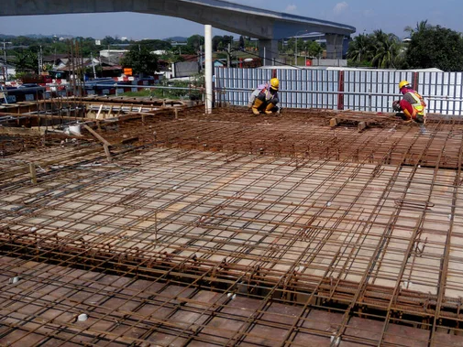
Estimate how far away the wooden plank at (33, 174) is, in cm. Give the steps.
Edges: (31, 162), (34, 184)
True span: about 28.5 cm
Apparent span = sqrt((34 - 31)^2 + (184 - 162)^2) = 22 px
Focal length: about 470 px
Depth = focal length * true span / apparent span = 470 * 28.5 / 22 = 608.9 cm
